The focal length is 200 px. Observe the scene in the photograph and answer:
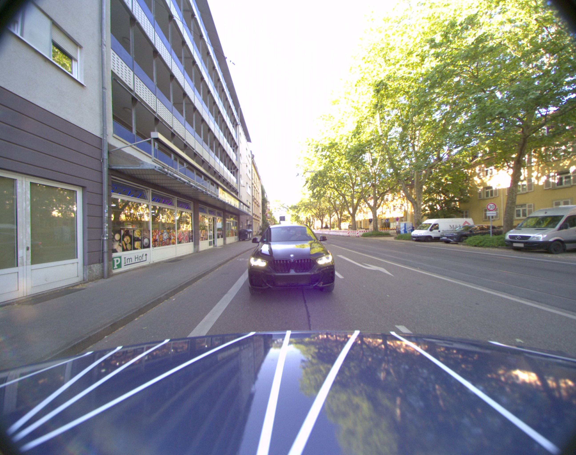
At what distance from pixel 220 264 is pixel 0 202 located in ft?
20.5

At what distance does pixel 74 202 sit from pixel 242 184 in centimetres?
2282

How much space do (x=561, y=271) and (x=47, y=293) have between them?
14657 millimetres

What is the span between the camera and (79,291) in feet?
16.2

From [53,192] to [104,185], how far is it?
48.7 inches

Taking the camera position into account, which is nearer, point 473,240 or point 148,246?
point 148,246

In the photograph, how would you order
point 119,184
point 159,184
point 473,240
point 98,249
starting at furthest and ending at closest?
point 473,240 > point 159,184 > point 119,184 > point 98,249

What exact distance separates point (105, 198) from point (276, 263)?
17.9ft

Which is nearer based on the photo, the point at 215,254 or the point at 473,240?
the point at 215,254

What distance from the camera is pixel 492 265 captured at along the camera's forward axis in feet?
26.3

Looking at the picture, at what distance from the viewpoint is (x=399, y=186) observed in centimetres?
3924

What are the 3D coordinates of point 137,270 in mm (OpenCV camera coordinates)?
(-5383, 1442, 7186)

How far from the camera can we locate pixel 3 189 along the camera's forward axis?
3.76 m

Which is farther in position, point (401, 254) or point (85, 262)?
point (401, 254)

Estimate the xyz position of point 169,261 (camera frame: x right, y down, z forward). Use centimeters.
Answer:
(-546, 143, 919)

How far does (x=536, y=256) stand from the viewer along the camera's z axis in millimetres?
11013

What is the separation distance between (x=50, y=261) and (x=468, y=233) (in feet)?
79.3

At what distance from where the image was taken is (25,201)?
13.3 feet

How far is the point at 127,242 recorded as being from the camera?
6.73m

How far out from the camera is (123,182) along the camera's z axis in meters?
6.49

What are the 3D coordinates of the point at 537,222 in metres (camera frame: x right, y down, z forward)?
(15.38, -0.42, 12.54)

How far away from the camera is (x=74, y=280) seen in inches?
196

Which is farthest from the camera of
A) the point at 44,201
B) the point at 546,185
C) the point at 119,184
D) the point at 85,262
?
the point at 546,185
